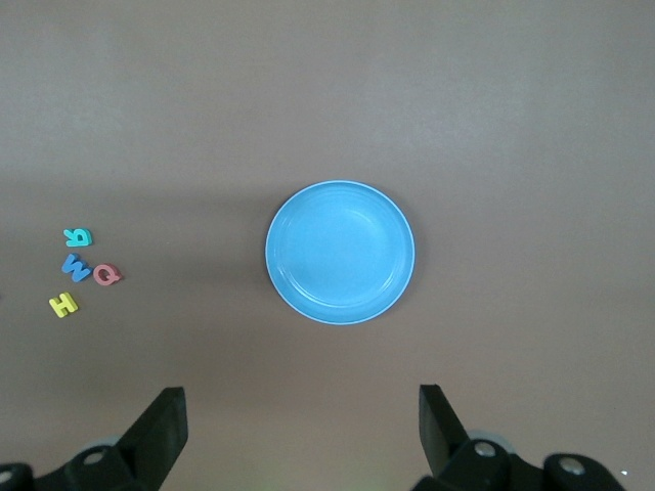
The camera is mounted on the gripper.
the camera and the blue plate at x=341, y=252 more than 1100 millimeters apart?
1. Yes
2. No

2.

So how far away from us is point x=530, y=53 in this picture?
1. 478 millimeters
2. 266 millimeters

1.

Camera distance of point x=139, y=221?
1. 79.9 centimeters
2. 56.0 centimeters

2.

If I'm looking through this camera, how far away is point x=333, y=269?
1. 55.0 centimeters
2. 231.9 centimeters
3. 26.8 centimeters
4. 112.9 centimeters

1.

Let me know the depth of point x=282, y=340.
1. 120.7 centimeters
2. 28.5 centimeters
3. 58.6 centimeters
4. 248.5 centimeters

3.

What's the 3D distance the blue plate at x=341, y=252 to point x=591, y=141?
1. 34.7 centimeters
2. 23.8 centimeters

1.

